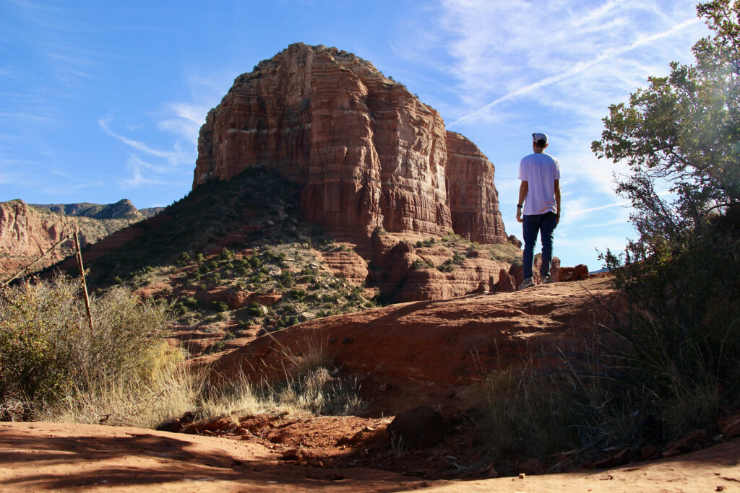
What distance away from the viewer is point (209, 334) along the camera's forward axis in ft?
100

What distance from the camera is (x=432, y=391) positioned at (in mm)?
7012

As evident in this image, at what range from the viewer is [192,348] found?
2661 centimetres

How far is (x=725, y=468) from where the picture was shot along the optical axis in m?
2.85

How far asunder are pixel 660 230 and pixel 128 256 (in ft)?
142

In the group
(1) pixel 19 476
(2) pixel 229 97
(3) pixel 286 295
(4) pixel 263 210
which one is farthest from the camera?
(2) pixel 229 97

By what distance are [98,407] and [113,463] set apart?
4288mm

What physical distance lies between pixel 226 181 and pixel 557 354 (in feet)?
170

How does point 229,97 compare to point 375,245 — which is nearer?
point 375,245

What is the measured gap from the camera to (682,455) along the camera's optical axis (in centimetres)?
334

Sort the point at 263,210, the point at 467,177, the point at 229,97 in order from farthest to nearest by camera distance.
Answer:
the point at 467,177 → the point at 229,97 → the point at 263,210

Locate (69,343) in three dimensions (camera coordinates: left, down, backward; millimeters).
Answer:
(4960, 1596, -8531)

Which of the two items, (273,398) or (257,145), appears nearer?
(273,398)

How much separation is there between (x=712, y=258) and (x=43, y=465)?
5.84m

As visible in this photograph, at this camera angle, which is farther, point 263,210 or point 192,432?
point 263,210

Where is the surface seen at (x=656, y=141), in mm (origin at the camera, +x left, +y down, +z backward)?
(-7549, -2761, -13641)

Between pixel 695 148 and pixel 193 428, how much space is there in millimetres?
12562

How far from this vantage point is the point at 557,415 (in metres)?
4.46

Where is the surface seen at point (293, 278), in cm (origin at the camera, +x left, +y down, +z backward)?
(580, 240, -3903)

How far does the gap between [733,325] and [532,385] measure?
5.81 ft

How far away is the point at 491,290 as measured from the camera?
49.0 m

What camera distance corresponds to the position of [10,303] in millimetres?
8617

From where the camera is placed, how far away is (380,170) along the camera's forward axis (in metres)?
52.0
